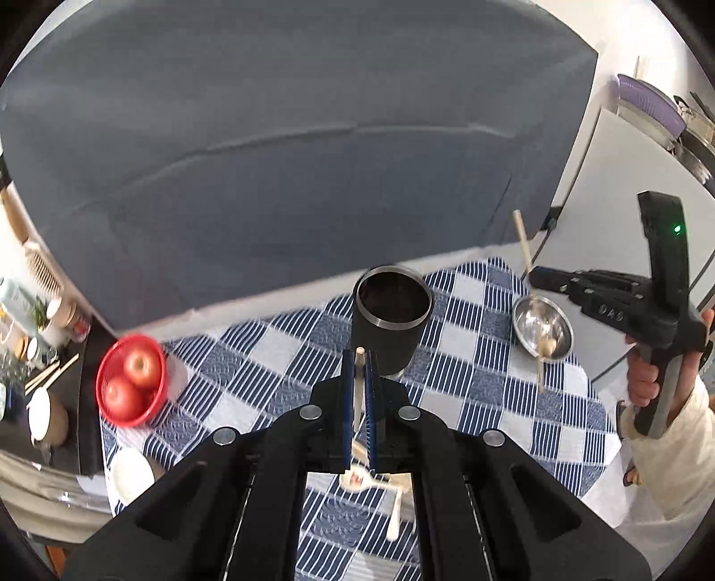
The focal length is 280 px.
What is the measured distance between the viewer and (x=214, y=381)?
1.374 ft

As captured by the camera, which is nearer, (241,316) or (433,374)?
(433,374)

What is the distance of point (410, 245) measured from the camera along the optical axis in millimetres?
572

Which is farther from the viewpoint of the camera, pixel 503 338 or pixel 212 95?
pixel 503 338

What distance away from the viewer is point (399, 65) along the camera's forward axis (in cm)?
28.5

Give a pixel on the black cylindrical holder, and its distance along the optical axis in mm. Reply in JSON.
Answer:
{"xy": [391, 326], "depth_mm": 323}

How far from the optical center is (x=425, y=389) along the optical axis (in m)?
0.433

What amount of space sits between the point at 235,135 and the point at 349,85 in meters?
0.167

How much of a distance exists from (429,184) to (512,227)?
0.334 metres

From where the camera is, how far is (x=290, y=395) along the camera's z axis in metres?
0.417

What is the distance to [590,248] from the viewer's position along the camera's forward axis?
57.5cm

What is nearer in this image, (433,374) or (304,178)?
(304,178)

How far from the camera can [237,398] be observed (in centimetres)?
40.3

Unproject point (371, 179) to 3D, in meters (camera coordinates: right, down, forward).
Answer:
(0.026, -0.181, 0.419)

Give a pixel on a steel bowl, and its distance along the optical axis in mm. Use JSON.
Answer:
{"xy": [542, 333], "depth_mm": 502}

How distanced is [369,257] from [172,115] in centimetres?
44.7

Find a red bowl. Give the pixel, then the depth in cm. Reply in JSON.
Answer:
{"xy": [131, 380], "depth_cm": 33.8}

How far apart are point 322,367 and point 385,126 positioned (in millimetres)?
399

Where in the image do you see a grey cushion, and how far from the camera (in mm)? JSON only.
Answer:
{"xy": [313, 156], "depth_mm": 359}

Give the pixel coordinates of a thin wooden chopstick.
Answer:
(358, 393)

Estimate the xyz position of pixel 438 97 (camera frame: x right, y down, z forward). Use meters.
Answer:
(0.127, -0.299, 0.333)

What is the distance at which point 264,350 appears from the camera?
467mm
